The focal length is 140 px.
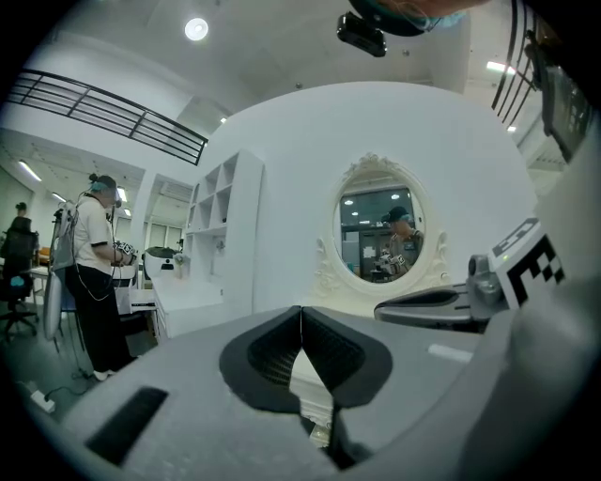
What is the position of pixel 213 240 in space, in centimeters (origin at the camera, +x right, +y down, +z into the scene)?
(-95.7, 2.5, 140.8)

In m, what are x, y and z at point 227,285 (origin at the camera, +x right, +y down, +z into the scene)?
(-0.490, 0.318, 0.860)

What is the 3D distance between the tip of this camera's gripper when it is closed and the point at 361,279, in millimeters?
605

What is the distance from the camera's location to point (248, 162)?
41.79 inches

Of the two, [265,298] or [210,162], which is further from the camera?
[210,162]

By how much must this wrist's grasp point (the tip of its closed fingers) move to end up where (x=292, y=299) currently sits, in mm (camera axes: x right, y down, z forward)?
(-62, 332, 733)

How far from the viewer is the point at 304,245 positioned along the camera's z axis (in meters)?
0.85

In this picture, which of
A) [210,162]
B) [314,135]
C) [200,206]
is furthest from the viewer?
[210,162]

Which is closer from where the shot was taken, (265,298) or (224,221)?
(265,298)

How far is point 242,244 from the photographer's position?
0.99m

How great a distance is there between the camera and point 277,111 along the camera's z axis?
4.312 ft

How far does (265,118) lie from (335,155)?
1.29 metres

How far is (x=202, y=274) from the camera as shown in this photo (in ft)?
4.21

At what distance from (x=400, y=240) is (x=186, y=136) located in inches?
171.55

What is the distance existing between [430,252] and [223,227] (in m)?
1.22

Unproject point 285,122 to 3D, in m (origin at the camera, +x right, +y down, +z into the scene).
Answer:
(-0.160, -1.146, 1.177)

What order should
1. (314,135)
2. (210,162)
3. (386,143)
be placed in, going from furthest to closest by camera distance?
(210,162) → (314,135) → (386,143)

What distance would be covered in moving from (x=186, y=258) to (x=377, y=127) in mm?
2045

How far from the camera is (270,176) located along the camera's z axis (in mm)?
1127

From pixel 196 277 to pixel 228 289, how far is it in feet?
2.29

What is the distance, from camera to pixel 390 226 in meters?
0.62

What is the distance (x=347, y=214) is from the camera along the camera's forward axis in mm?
740

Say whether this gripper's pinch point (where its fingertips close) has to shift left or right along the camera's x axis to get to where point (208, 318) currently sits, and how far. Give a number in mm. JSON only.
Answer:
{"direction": "left", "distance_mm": 572}

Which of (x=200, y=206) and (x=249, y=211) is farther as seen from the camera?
(x=200, y=206)

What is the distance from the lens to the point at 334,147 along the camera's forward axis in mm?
830

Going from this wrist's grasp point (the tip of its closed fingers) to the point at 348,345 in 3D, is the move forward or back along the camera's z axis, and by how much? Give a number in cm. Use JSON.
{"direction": "back", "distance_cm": 5.4}

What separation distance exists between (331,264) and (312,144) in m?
0.87
